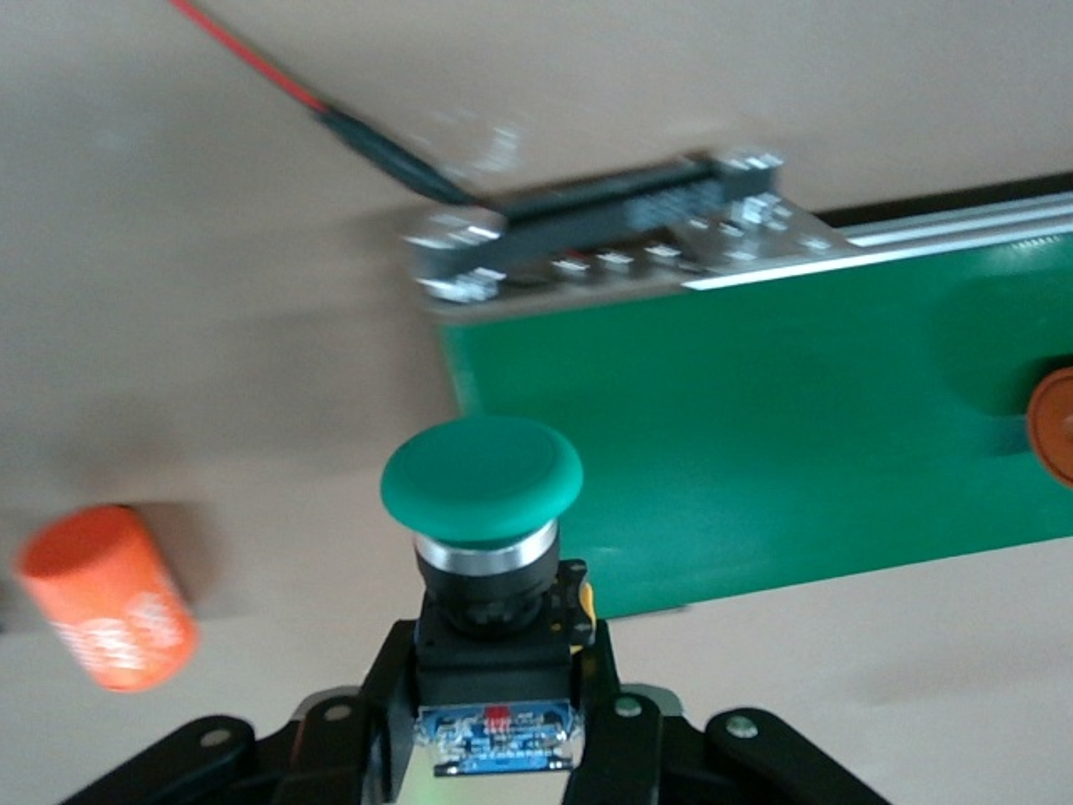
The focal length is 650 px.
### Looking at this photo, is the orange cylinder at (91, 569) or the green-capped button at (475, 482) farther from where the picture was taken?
the orange cylinder

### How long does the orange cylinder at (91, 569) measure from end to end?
9.0 cm

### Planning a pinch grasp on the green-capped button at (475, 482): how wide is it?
3.9 cm

